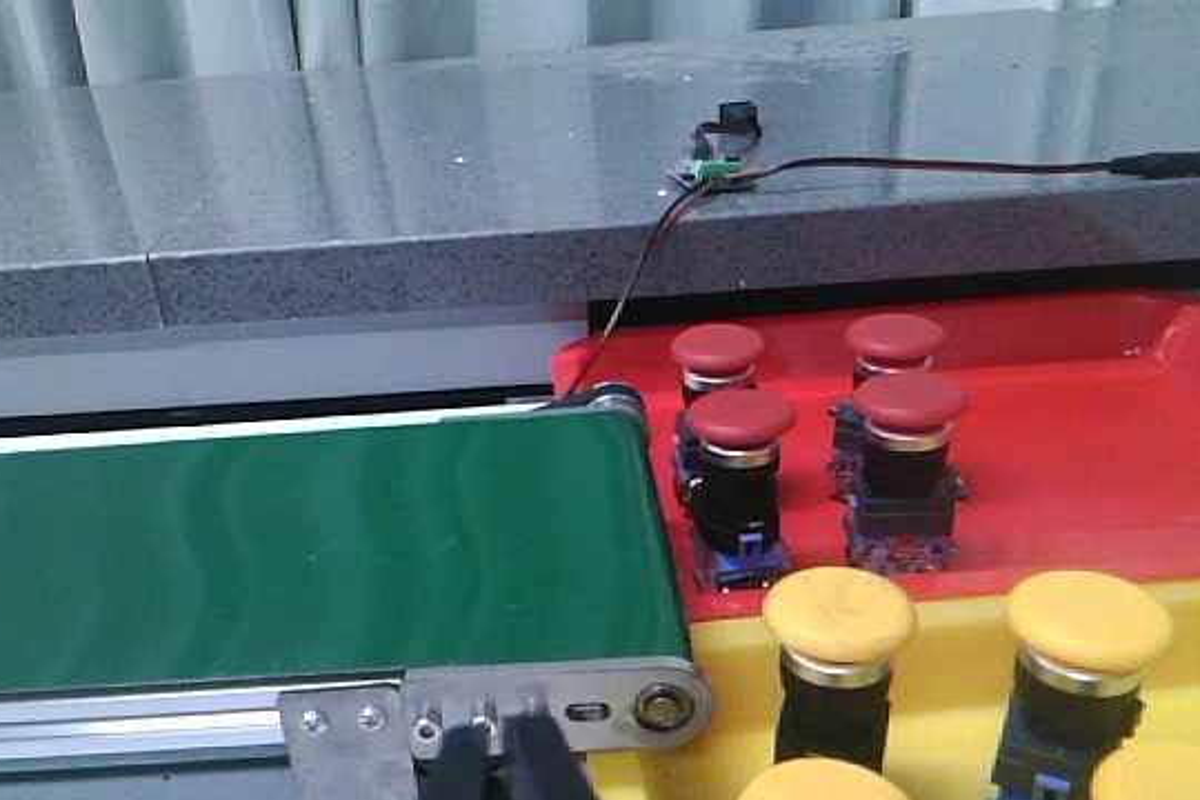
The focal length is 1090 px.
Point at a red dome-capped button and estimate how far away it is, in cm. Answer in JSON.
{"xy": [727, 416], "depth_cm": 38.5}
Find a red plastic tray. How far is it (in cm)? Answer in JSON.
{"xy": [1083, 434], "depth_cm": 50.6}
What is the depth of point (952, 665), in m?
0.352
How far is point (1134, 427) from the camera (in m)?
0.507
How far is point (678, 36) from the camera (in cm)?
111.6
